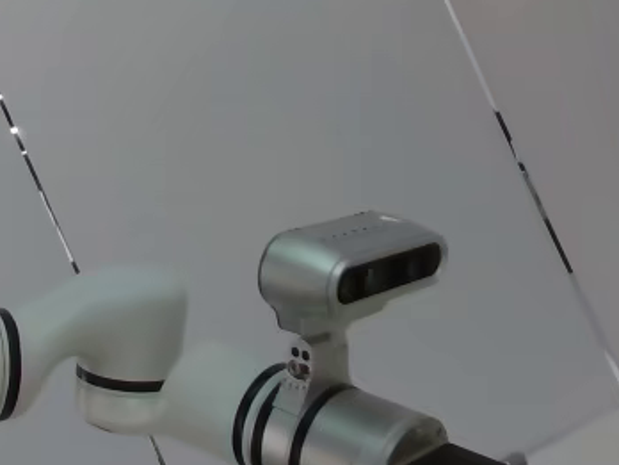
Query: What's nearer the camera in this picture, pixel column 80, row 193 or pixel column 344, row 396?
Result: pixel column 344, row 396
Query: How far is pixel column 80, row 193 located from pixel column 105, row 122? No need to be exact. Spell it out.
Result: six centimetres
Query: Between pixel column 470, row 200 and pixel column 344, row 396, what's the distance? No need to be exact. Spell it out.
Result: forty-six centimetres
Query: Find the distance between pixel column 433, row 432 and the camera. No need to be exact. Spell it out.
Result: fifty-two centimetres
Query: distance from camera to pixel column 292, row 114? No need to be exact. Spell it out.
Result: ninety-three centimetres
Query: Is the camera more than 52 centimetres away from pixel column 105, row 122? (Y/N)
Result: Y
Query: So how far away from us is pixel column 582, row 34 in this picture? No need to be exact. Spell it out.
Result: eighty-five centimetres
